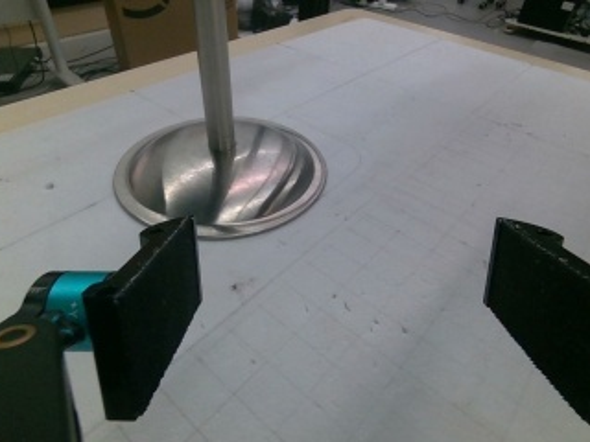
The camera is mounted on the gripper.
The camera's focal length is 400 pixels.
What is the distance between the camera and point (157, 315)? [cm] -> Approximately 8.0 cm.
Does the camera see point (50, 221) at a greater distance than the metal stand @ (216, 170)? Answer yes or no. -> No.
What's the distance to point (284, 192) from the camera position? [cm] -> Approximately 27.2 cm.
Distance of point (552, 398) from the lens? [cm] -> Approximately 17.5 cm.
